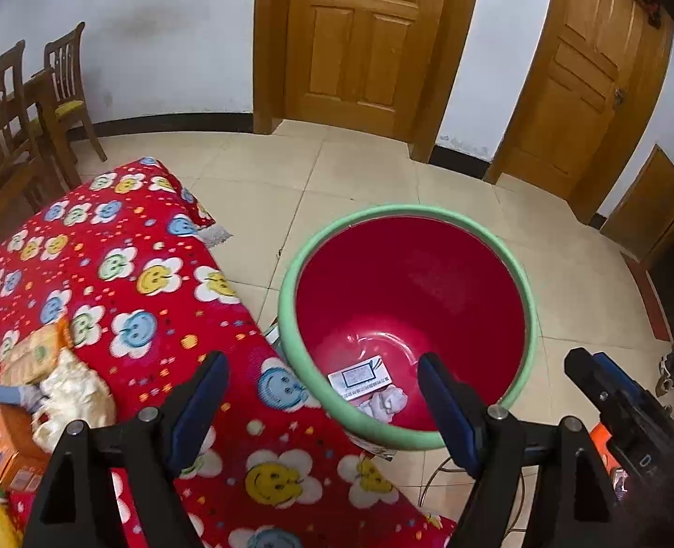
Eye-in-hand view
From where the picture was taken, the red smiley-flower tablecloth at pixel [142, 296] is about 173 millimeters away.
The distance from the crumpled tissue at pixel [386, 402] to the white medicine box at pixel [360, 378] is 54 millimeters.
The range from the camera to the white medicine box at pixel [360, 378] is 415 millimeters.
The vector from the red smiley-flower tablecloth at pixel [142, 296] to the surface at [452, 199] has a length of 1368 millimeters.
The segment joining the surface at [230, 402] and the surface at [335, 61] has a length of 1666 millimeters.
A straight line from the surface at [125, 395] to the surface at [533, 304] would be 343 millimeters long.
